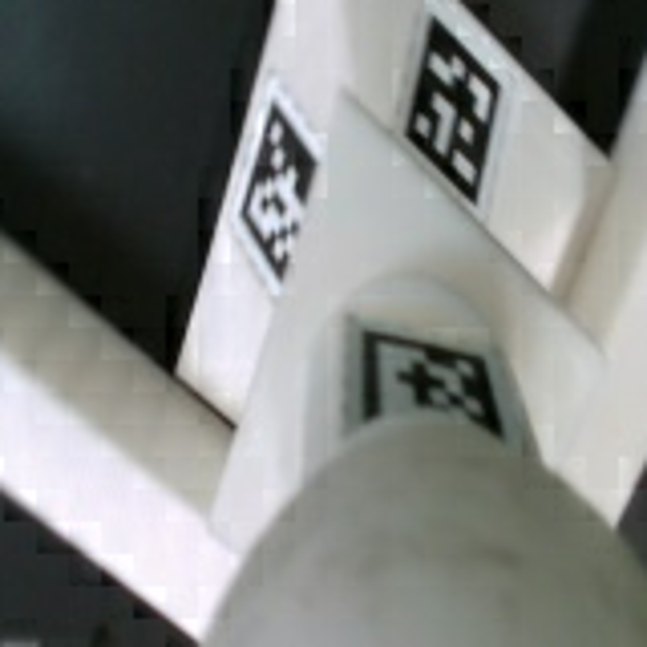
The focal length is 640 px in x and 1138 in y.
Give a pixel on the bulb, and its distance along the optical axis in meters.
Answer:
(414, 628), 0.047 meters

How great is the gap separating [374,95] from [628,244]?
0.205ft

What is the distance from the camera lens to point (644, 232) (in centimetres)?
14.2

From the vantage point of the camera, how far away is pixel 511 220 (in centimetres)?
15.5

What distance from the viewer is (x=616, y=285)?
0.479 ft

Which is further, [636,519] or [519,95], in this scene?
[636,519]

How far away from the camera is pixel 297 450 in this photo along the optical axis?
118 millimetres

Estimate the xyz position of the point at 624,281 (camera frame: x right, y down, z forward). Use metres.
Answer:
(0.070, -0.006, 0.145)

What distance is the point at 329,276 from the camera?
0.111 metres

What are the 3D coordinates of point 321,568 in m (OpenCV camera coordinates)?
(0.000, 0.012, 0.053)

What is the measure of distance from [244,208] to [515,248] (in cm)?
6.9

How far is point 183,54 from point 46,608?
0.109 metres

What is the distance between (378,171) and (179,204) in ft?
0.276

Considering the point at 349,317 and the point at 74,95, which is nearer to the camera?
the point at 349,317

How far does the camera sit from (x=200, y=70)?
0.168 m

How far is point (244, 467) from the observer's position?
121 mm

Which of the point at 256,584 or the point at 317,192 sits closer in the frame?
the point at 256,584

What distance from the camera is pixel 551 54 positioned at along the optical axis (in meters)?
0.164
